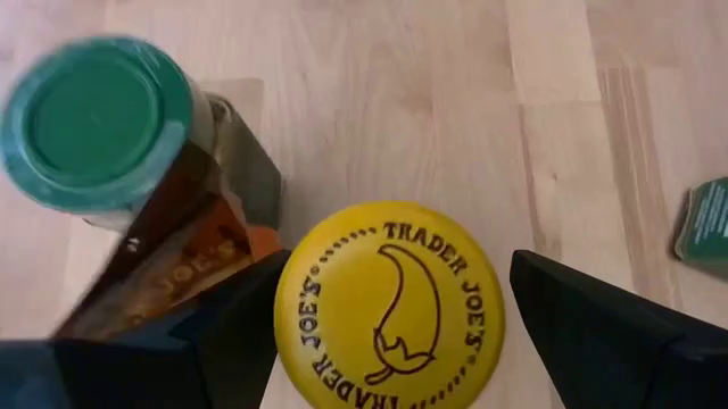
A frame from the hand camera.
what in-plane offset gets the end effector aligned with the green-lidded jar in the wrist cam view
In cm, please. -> left by 7.0 centimetres / up by 4.5 centimetres
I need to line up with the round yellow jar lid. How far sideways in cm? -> left by 0.6 centimetres
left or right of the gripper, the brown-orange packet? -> left
